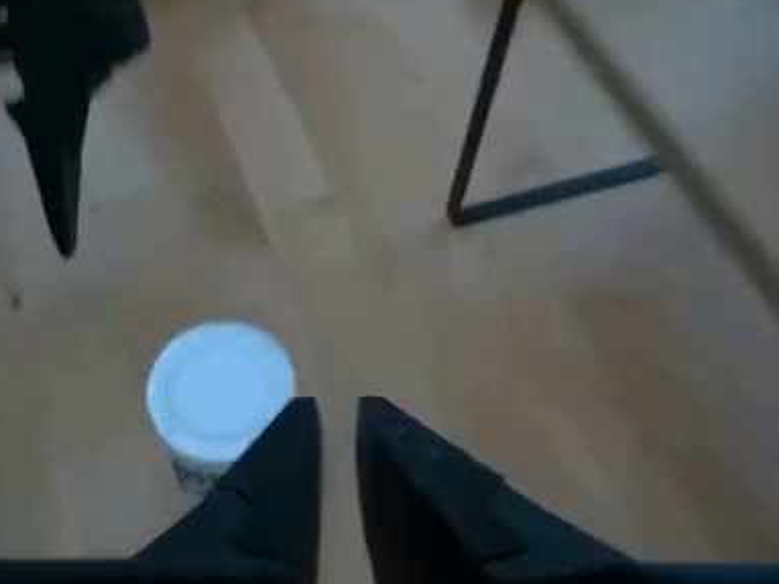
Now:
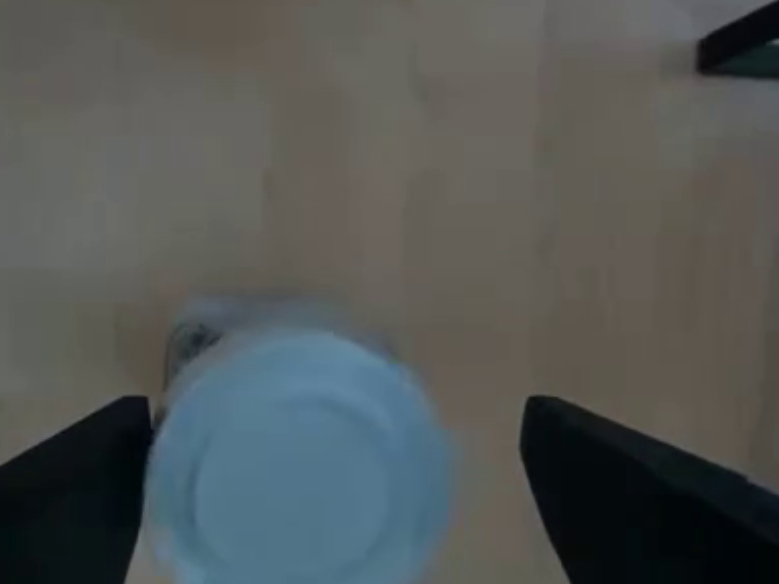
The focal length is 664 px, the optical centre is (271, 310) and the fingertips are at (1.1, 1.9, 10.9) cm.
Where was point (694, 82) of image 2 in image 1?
[455, 233]
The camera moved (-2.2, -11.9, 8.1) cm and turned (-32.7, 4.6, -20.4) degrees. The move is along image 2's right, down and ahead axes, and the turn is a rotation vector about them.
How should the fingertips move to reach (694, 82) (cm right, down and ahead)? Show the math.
Same point in image 1: (455, 233)
Lens distortion: small
With the camera's turn undone = (455, 233) rotated by (32.7, -4.6, 20.4) degrees = (530, -129)
Disparity in y = -129 - 82 = -211 px
Pixels from centre = -129 - 310 = -439 px
Depth = (focal length · move down - pixels from centre · move ahead) / disparity = (664 · (-11.9) - (-439) · 8.1) / (-211) = (-7901.6 - (-3555.9)) / (-211) = -4345.7 / (-211) = 20.6 cm
Right of the camera ≈ 13.3 cm
Down from the camera ≈ -7.2 cm
From the fingertips = (right, down, depth) - fingertips = (13.3, -7.2, 20.6) - (1.1, 1.9, 10.9) = (12.2, -9.1, 9.7) cm
Would closing now pinch that exact spot? no
